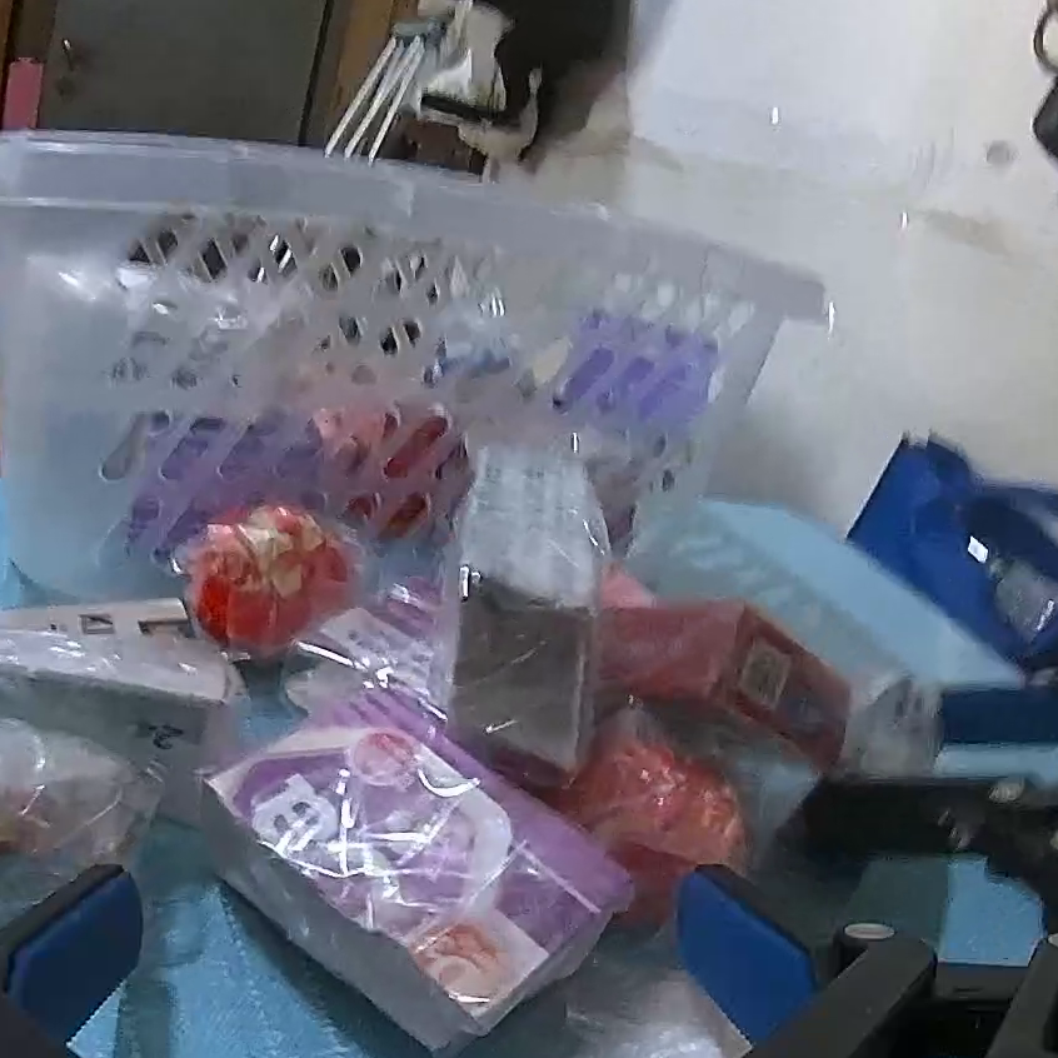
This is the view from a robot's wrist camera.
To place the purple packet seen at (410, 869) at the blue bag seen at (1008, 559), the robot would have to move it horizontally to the right in the image.
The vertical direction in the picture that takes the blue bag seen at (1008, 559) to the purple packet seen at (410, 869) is down.
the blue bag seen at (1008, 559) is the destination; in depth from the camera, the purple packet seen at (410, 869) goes farther
